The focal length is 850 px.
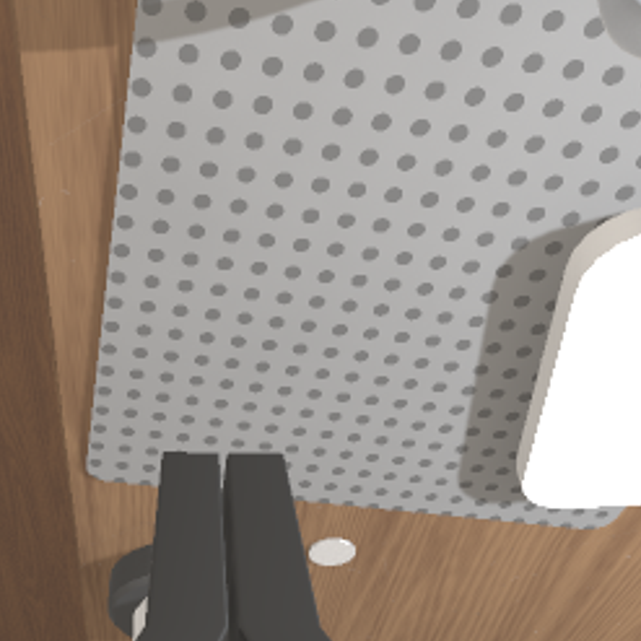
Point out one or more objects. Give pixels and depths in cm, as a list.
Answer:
- coin (330, 551): 45.9 cm

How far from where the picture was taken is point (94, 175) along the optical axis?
0.943 feet

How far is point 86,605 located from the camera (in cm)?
48.5

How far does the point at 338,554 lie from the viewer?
0.461m

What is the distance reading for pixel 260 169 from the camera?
0.292 m

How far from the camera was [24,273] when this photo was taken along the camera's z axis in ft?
3.976

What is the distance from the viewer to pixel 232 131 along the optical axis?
0.281 meters

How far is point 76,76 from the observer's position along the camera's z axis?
0.864ft
